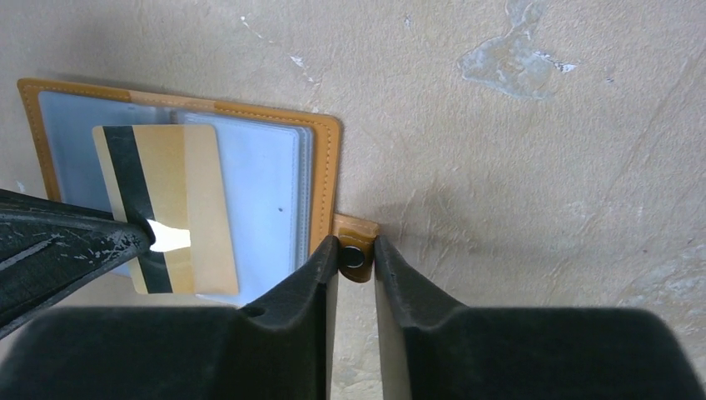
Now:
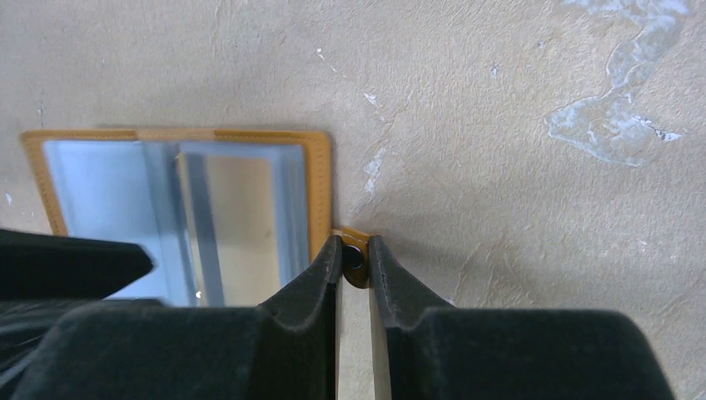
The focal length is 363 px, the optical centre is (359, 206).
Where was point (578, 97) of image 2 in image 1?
[484, 39]
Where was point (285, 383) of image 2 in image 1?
on the gripper
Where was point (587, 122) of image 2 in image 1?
[495, 62]
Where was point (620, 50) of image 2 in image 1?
out of view
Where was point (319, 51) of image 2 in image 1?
[243, 19]
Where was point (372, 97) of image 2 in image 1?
[299, 60]
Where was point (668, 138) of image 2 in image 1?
[566, 69]
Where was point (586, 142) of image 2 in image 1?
[496, 80]
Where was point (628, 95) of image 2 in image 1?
[527, 32]
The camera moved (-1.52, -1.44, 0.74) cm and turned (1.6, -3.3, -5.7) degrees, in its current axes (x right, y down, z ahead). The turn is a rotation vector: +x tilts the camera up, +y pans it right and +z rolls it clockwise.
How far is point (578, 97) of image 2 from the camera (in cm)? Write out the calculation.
Match in image 1: (484, 39)
Lens distortion: small
With the camera's turn undone = (484, 39) rotated by (-1.6, 3.3, 5.7) degrees = (522, 62)
Disparity in x = 522 − 578 = -56 px
Pixels from centre = 522 − 359 = 163 px
Depth = (focal length × move right − pixels from centre × move ahead) / disparity = (363 × (-1.52) − 163 × 0.74) / (-56) = (-551.76 − 120.62) / (-56) = -672.38 / (-56) = 12.0 cm
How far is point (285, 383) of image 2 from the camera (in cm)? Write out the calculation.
Match in image 1: it moves with the camera, so can't triangulate
Depth ≈ 4.5 cm
